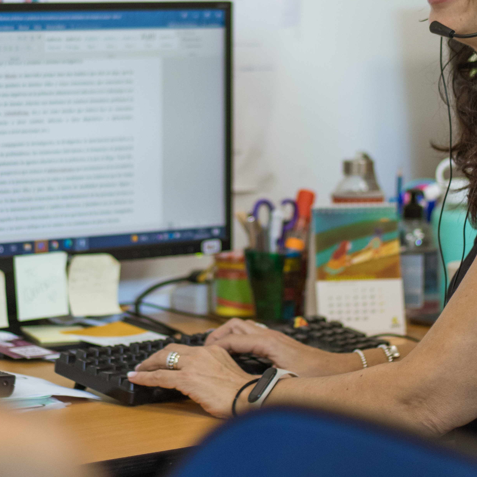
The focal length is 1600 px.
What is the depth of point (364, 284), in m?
2.065
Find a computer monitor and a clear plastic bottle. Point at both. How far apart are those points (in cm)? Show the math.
Computer monitor: pixel (50, 130), depth ≈ 198.5 cm
Clear plastic bottle: pixel (419, 263), depth ≈ 212.0 cm
Difference across the image ≈ 50.6 cm
Depth difference = 212.0 - 198.5 = 13.5 cm
Total distance = sqrt(difference across the image^2 + depth difference^2) = sqrt(50.6^2 + 13.5^2) = 52.4 cm
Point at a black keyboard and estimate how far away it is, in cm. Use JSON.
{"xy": [128, 358], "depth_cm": 182.2}
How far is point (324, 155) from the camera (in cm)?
228.2
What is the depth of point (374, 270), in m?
2.070
